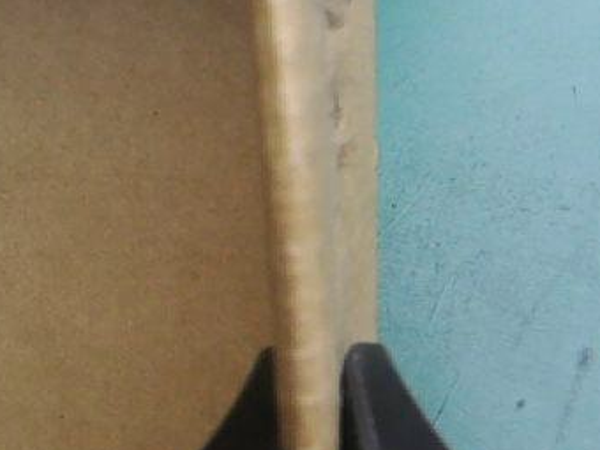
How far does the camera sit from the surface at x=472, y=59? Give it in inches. approx. 19.0 inches
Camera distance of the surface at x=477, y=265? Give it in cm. approx. 44.1 centimetres
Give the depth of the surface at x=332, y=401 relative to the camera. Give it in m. approx. 0.096 metres
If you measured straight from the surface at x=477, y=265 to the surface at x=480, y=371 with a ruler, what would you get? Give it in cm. approx. 5.3 centimetres
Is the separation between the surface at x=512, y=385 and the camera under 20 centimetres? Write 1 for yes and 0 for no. 0
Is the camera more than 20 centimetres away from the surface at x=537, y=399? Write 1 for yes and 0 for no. 1
